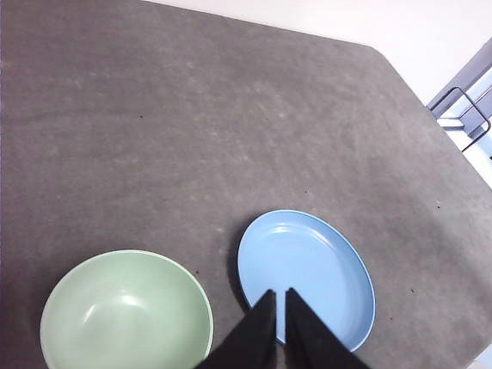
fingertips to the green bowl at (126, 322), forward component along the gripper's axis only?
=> about 20.6 centimetres
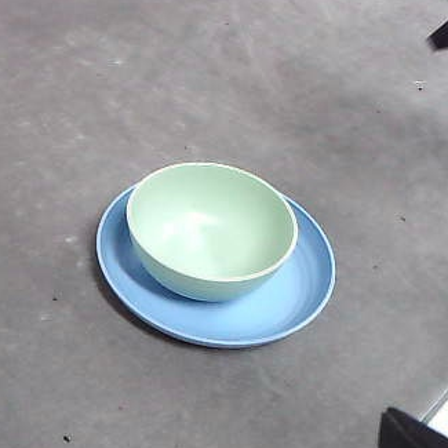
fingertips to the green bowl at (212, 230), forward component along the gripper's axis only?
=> about 43.1 centimetres
